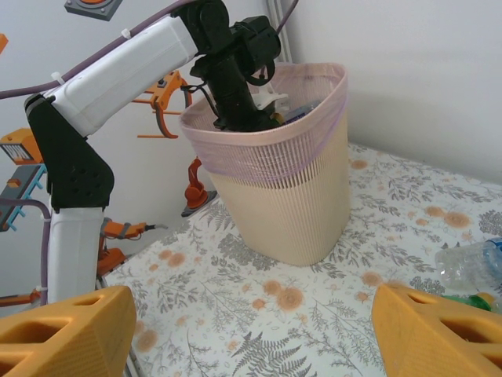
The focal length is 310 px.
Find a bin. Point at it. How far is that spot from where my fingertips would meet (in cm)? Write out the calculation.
Where the fingertips would meet: pixel (253, 300), depth ~ 9.4 cm
Bin: pixel (279, 178), depth ~ 43.9 cm
Forward = object depth - fingertip depth = 43.9 - 9.4 = 34.5 cm
Right of the fingertips ~ 3.9 cm
Down from the fingertips ~ -4.7 cm
Total distance = sqrt(forward**2 + right**2 + down**2) = sqrt(34.5**2 + 3.9**2 + (-4.7)**2) = 35.0 cm
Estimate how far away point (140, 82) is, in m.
0.364
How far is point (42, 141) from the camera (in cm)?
32.7
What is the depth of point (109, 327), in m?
0.079
